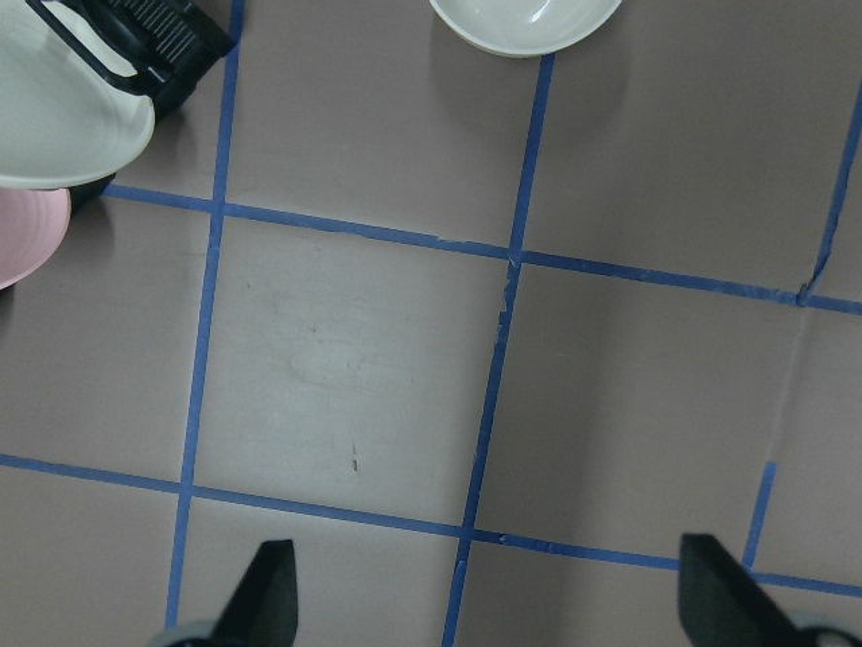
Q1. Tell me how the hand must move, in its own frame, to be at the plate seen at (x=73, y=128). Measure in centimeters. No need to be exact. Write numbers in words.
A1. left twenty-seven centimetres; up sixteen centimetres; forward twenty-nine centimetres

